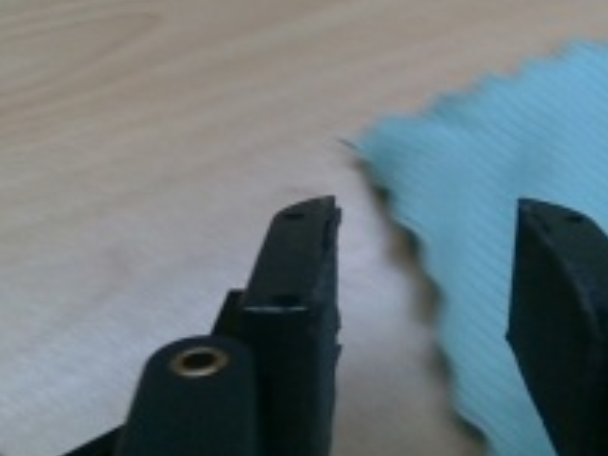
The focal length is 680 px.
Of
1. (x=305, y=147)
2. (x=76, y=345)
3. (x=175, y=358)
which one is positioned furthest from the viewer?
(x=305, y=147)

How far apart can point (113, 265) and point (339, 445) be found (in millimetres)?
59

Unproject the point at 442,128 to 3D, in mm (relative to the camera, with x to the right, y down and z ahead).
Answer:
(33, -23, 157)

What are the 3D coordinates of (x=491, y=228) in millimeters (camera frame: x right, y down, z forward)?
(40, 0, 139)

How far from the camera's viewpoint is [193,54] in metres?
0.169

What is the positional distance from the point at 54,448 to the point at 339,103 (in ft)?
0.312

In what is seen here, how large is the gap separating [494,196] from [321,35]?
0.063 m

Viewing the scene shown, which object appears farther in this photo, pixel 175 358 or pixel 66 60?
pixel 66 60

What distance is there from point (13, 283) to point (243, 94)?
6.6 centimetres

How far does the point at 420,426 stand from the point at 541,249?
0.054 m

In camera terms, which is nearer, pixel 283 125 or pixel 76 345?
pixel 76 345

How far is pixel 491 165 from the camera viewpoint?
0.496ft

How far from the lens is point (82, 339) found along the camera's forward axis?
0.449 ft

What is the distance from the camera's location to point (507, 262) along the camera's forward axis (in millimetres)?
135

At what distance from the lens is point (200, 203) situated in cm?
15.0

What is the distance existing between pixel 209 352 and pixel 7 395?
0.077 meters

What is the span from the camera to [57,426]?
0.129m

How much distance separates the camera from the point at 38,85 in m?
0.164

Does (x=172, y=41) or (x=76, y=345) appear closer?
(x=76, y=345)

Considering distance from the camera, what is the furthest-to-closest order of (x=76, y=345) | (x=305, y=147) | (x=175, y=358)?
(x=305, y=147), (x=76, y=345), (x=175, y=358)

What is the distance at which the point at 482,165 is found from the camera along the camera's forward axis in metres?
0.151

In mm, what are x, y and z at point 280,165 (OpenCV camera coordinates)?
(-5, -14, 154)

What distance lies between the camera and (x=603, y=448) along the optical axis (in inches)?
2.93
